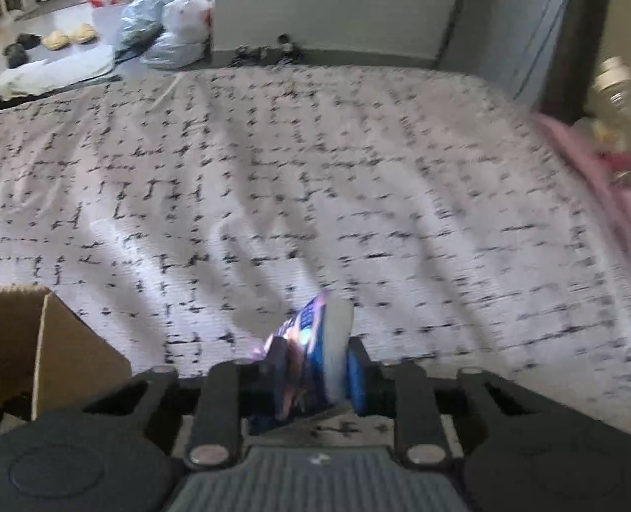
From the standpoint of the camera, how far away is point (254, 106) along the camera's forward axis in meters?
0.350

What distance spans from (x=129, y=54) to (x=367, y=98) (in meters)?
1.362

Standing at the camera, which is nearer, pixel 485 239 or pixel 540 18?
pixel 485 239

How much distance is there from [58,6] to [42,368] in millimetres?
3021

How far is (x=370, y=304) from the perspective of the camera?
0.243 m

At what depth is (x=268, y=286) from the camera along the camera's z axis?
243 mm

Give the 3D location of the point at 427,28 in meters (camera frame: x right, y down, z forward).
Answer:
(0.454, -0.927, 1.255)

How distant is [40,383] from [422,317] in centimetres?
22.2

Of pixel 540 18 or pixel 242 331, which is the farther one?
pixel 540 18

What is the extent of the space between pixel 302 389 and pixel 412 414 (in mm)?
67

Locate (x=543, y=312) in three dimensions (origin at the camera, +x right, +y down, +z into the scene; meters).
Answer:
(0.180, 0.044, 0.250)

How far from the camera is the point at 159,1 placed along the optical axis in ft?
3.576

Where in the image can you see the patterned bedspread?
[323,185]

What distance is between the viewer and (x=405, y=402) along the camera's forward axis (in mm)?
80

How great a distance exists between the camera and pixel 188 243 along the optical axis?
0.253 metres

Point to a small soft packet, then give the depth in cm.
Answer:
(318, 348), 13.4 cm

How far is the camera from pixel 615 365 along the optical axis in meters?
0.224

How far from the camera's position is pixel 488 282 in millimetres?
263

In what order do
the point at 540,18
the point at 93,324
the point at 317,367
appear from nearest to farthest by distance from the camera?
the point at 317,367, the point at 93,324, the point at 540,18
